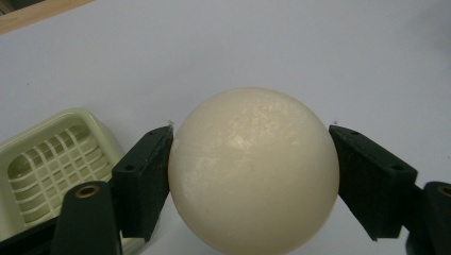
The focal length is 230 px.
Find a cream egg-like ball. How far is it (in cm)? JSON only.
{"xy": [254, 175], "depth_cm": 7.5}
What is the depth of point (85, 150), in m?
0.190
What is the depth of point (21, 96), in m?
0.232
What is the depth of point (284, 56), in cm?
26.3
